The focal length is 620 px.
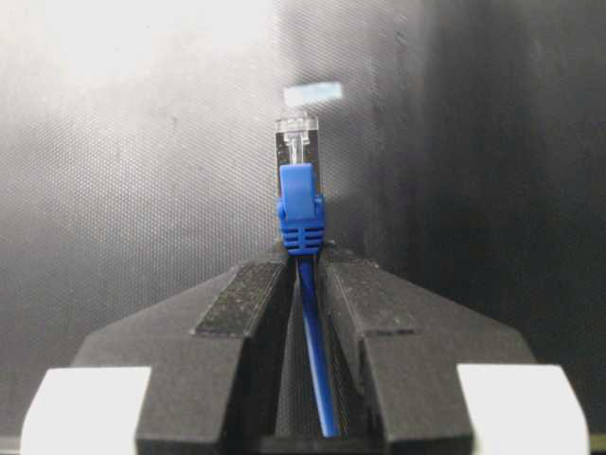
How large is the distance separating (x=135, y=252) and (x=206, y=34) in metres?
0.07

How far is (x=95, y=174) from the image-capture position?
19.5 centimetres

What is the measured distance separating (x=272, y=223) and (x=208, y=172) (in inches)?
1.03

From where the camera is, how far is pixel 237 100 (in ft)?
0.63

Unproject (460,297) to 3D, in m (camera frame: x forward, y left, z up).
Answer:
(0.170, -0.045, -0.017)

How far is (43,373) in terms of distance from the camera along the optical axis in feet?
0.60

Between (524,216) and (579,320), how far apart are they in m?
0.03

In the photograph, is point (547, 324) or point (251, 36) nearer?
point (547, 324)

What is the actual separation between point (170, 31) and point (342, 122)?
0.07 m

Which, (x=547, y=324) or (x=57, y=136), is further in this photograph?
(x=57, y=136)

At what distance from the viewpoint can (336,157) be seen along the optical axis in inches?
7.25

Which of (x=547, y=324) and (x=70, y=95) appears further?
(x=70, y=95)

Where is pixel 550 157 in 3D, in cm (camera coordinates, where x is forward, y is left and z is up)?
(17.5, -7.1, 2.2)

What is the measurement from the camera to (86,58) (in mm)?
205

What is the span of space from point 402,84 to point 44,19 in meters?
0.12

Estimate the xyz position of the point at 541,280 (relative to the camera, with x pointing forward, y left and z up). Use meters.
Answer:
(0.168, -0.066, -0.012)

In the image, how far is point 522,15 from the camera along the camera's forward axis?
0.607 feet

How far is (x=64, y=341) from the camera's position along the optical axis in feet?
0.60

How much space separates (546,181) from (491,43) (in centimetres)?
4.6

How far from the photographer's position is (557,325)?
0.539ft

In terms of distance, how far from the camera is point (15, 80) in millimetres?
207
